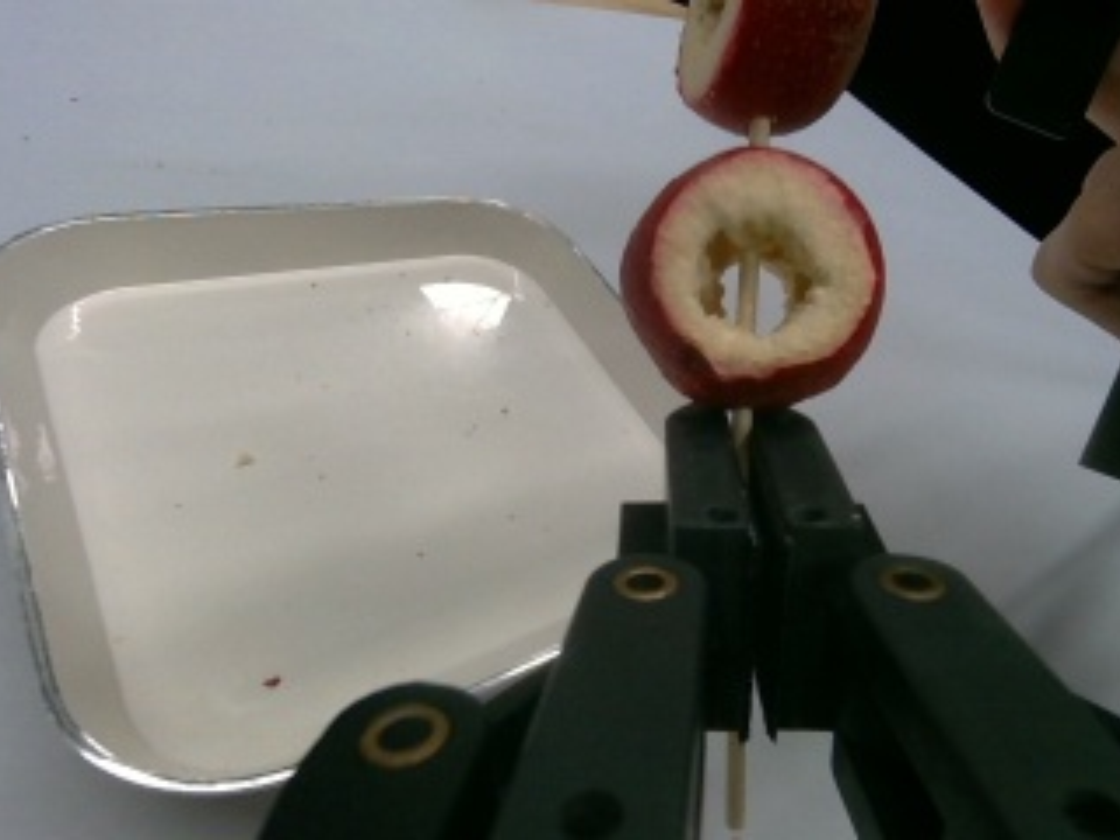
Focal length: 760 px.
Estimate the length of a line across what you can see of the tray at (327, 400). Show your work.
Real span ~ 14.8 cm
Opposite edges: (14, 534), (673, 404)
Span in the image = sqrt((673 - 14)**2 + (534 - 404)**2) = 672 px
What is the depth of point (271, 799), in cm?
13.0
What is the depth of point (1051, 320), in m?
0.375
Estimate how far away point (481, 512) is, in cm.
18.2
